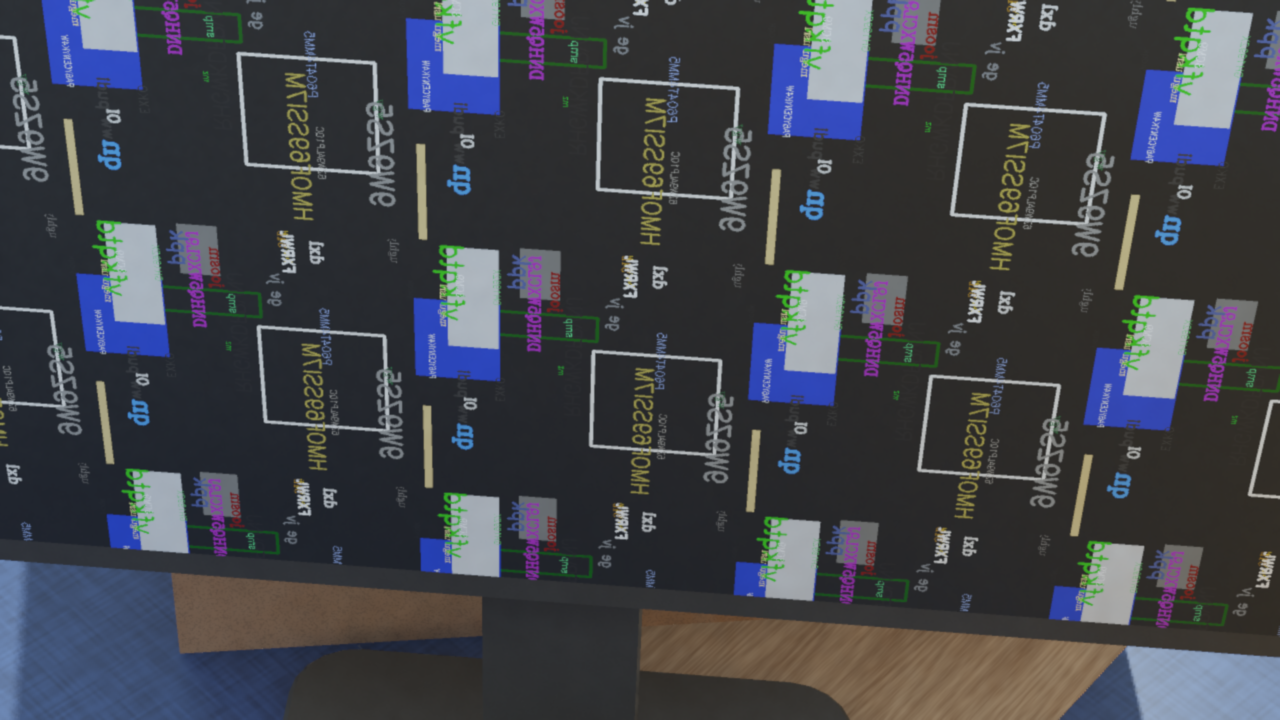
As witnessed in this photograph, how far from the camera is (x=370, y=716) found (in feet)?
3.769

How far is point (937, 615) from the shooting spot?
3.319ft

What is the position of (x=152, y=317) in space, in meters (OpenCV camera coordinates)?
(-0.155, -0.014, 0.948)

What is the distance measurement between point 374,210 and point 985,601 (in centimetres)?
25.3

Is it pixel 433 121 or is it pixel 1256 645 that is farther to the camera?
pixel 1256 645

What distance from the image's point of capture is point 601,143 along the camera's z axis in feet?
2.911

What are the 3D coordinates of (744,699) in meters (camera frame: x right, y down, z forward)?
(0.041, 0.132, 1.161)

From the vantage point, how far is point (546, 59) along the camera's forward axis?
86.8 centimetres

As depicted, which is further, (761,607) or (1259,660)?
(1259,660)

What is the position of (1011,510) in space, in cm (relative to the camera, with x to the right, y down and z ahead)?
(12.2, 4.9, 97.5)

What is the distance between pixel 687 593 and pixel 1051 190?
21.1 cm

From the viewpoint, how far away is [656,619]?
1.200 meters

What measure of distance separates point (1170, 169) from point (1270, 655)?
215 millimetres

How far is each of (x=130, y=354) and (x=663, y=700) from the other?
0.297 m

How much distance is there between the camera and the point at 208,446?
38.74 inches

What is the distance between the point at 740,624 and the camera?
120.4cm

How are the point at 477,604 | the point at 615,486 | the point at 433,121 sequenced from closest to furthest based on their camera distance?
1. the point at 433,121
2. the point at 615,486
3. the point at 477,604

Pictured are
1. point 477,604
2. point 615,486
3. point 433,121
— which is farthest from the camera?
point 477,604

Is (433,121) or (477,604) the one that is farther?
(477,604)

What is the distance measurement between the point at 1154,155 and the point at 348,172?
241 mm

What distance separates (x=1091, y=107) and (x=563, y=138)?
0.511ft

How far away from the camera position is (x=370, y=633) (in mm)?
1188

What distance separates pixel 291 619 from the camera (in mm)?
1177
